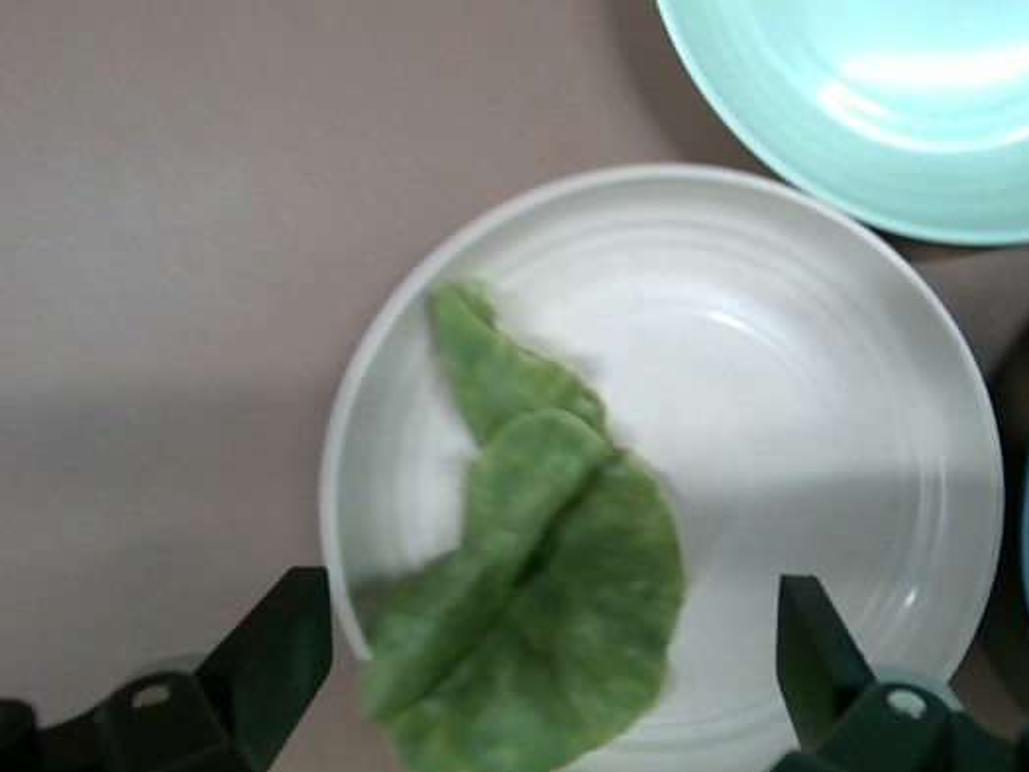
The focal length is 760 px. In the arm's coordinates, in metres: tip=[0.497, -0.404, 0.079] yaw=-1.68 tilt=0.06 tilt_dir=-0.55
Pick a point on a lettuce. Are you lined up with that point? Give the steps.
Lettuce: at (539, 590)
Spot straight below the gripper: (564, 521)
Gap right in the image ≈ -0.008 m
Gap up in the image ≈ -0.023 m
Image right, in the arm's axes = (cos(yaw), sin(yaw)) = (cos(-1.68), sin(-1.68)) = (-0.109, -0.994)
Image up, in the arm's axes = (-sin(yaw), cos(yaw)) = (0.994, -0.109)
Move = gap right * image right + gap up * image up = -0.008 * (-0.109, -0.994) + (-0.023) * (0.994, -0.109) = (-0.022, 0.010) m
Target = tip + move = (0.497, -0.404) + (-0.022, 0.010) = (0.475, -0.394) m
Length of the move = sqrt((-0.022)^2 + 0.010^2) = 0.024 m
Lined up (within 0.02 m)? 0.024 >= 0.02, so no
